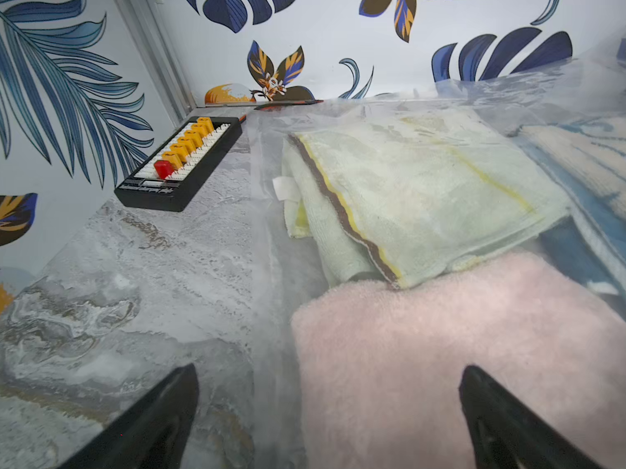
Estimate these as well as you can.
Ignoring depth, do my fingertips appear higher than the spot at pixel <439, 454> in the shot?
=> Yes.
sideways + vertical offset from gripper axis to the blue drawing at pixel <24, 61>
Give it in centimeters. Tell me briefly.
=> Move 28.1 cm to the left and 10.1 cm up.
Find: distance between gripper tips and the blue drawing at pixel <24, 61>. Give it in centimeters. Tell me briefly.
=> Around 37.7 cm to the blue drawing at pixel <24, 61>.
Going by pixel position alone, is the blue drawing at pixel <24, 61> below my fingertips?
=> No.
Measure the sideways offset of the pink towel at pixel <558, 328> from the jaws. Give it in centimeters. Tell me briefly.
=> It's 11.4 cm to the right.
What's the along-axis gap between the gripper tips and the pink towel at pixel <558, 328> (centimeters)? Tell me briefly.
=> 4.0 cm along the approach axis.
